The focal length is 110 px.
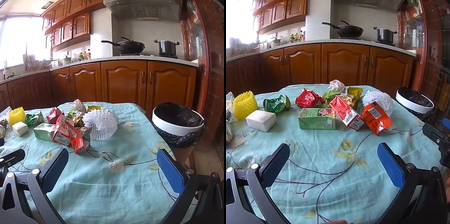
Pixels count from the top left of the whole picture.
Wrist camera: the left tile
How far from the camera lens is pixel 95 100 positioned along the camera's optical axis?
1189 mm

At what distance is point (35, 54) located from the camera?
55.64 inches

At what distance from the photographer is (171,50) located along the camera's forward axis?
85.2 cm

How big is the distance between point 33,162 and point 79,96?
1156 millimetres

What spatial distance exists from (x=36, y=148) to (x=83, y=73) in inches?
41.63

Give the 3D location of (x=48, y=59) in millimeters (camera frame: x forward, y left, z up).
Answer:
(1698, 1279, 1086)

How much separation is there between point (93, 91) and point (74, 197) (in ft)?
3.637

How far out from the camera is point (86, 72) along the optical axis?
110.1 cm

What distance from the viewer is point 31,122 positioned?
329 mm

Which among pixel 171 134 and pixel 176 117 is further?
pixel 176 117

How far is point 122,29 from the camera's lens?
1.236m

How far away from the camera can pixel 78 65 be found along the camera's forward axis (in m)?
1.109

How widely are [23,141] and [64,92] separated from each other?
122.5cm

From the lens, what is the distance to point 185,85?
74.3 cm

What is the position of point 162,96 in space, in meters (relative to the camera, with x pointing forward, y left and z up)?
(0.873, -0.455, 0.140)

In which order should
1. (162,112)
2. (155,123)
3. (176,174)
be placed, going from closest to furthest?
(176,174), (155,123), (162,112)

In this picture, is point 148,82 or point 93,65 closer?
point 148,82
